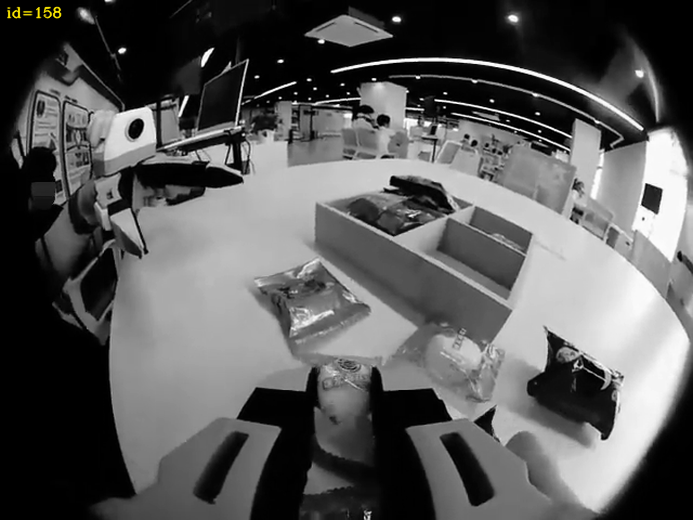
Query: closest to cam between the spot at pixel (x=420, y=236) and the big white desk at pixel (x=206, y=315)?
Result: Closer: the big white desk at pixel (x=206, y=315)
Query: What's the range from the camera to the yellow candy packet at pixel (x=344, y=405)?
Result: It's 88 mm away.
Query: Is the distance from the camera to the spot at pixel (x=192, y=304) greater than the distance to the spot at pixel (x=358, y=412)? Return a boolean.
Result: True
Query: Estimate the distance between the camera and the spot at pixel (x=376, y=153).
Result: Its depth is about 2909 mm.
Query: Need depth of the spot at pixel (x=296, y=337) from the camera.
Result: The camera is 135 mm from the spot at pixel (x=296, y=337).
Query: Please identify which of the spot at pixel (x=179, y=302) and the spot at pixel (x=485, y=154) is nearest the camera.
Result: Closer: the spot at pixel (x=179, y=302)
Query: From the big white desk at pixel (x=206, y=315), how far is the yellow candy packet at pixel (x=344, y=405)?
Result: Roughly 129 mm.
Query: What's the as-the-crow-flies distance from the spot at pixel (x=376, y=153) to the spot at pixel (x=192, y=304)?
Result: Best guess: 3221 mm.
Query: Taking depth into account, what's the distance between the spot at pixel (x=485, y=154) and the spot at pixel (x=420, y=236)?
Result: I get 5312 mm.
